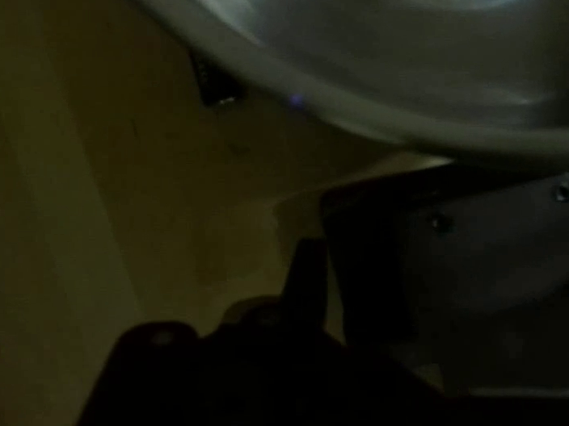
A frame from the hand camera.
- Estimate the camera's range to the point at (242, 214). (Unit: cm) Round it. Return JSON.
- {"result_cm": 22}
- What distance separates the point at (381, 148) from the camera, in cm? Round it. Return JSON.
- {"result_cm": 21}
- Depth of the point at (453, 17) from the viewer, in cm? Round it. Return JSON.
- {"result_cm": 20}
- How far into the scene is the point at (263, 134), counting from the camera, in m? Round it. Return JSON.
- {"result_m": 0.21}
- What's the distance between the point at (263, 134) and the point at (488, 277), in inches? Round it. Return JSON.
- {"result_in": 4}
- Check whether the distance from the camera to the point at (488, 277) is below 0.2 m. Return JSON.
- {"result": true}
